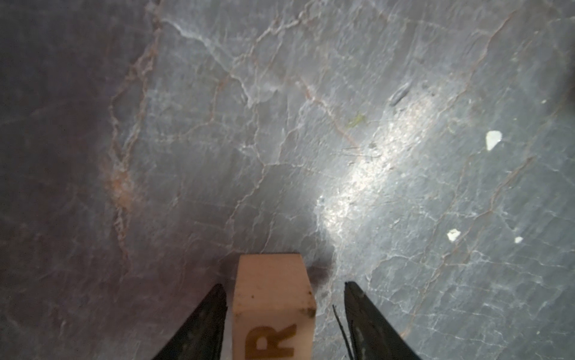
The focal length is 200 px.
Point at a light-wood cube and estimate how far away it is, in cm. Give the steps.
Pixel: (274, 306)
Endpoints: (232, 306), (316, 306)
Apparent size = 316 − 232 = 84 px
Physical size ≈ 3.0 cm
Depth = focal length × physical size / apparent size = 200 × 3.0 / 84 = 7.1 cm
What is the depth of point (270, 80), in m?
0.080
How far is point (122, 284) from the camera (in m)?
0.094
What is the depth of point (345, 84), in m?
0.084
